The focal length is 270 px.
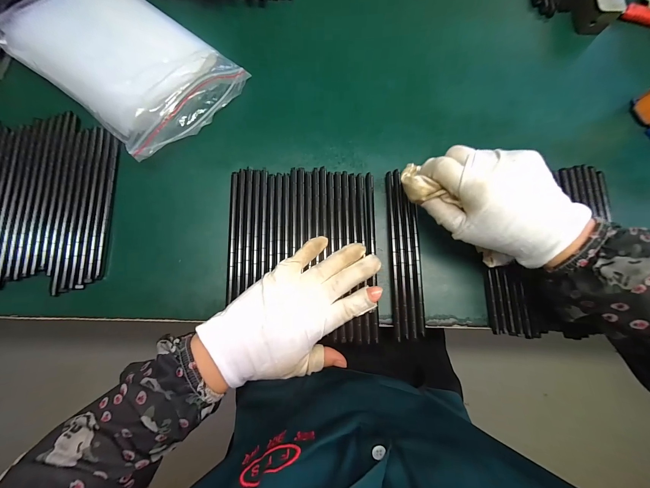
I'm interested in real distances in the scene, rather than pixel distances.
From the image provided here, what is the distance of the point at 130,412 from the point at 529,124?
1.523ft

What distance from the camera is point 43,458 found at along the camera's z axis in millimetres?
181

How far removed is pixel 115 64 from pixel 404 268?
0.36m

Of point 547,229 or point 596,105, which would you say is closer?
point 547,229

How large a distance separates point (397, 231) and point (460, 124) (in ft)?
0.49

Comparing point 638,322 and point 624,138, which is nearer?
point 638,322

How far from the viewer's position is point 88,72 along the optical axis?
271mm

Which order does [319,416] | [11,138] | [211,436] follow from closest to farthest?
[319,416]
[11,138]
[211,436]

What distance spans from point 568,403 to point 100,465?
1.599 feet

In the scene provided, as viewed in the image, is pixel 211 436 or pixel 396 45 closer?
pixel 396 45

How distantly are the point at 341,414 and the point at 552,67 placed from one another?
0.48 metres

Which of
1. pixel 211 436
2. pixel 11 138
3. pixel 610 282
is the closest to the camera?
pixel 610 282

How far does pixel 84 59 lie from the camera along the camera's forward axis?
0.27 meters

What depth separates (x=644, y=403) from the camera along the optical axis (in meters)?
0.27

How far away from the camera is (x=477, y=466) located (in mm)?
199

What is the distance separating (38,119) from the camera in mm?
301

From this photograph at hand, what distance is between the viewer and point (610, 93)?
0.33m

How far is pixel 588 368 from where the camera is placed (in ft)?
1.06

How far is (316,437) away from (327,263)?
14.9 cm

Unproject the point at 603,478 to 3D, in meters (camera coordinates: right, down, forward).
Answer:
(0.314, 0.264, 0.308)

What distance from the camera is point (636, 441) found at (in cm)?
28.1

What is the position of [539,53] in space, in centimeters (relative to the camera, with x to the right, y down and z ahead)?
(26.9, -23.9, 34.2)

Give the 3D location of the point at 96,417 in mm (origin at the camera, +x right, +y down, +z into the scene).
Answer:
(-164, 124, 196)
